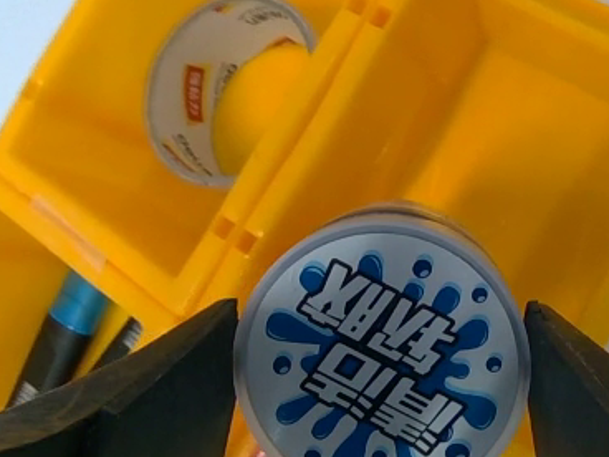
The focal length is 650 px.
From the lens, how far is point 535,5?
0.741 feet

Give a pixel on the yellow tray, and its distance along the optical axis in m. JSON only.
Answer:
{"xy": [591, 161], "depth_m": 0.246}

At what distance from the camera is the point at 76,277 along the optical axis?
0.314 m

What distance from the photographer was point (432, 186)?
27.2 centimetres

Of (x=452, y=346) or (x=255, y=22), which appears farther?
(x=255, y=22)

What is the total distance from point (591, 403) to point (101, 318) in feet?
0.885

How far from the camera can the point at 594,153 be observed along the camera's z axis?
9.69 inches

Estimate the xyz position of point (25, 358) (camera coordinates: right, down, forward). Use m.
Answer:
(-0.133, 0.063, 0.335)

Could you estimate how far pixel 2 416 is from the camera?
0.091 m

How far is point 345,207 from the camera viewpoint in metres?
0.241

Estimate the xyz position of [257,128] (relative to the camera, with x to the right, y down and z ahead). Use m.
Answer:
(-0.021, -0.047, 0.312)

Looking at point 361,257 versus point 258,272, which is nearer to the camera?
point 361,257

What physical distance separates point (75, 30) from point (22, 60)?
143mm

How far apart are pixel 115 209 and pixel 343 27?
12.1cm

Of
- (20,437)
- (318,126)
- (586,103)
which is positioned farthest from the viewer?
(586,103)

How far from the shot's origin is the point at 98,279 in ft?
0.778

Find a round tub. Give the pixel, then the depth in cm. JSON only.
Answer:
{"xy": [379, 356], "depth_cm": 13.3}

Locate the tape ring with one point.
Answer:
[219, 85]

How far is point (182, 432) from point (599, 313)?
12.1cm

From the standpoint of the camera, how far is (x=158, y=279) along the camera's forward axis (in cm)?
23.0
